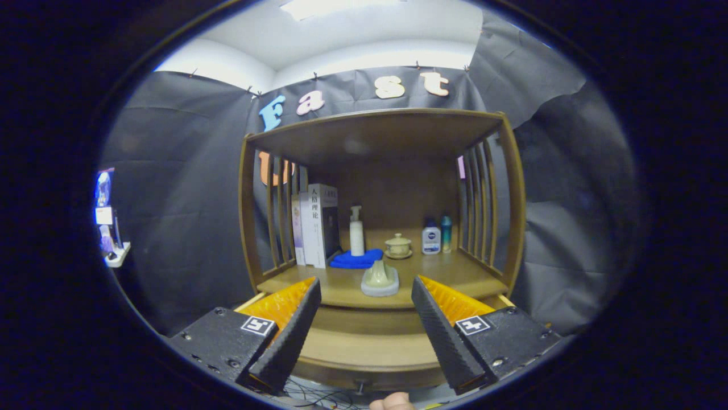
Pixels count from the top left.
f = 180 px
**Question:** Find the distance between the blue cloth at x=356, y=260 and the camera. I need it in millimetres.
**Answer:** approx. 496mm

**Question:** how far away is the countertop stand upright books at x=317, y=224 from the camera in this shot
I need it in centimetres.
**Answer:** approx. 48.6cm

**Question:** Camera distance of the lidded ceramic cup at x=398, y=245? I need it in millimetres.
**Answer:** approx. 534mm

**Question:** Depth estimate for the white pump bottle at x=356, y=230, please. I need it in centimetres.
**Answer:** approx. 58.5cm

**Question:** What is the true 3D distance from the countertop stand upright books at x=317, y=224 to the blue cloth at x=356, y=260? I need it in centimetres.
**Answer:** approx. 15.8cm

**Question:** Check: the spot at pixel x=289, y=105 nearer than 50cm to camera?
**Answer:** no

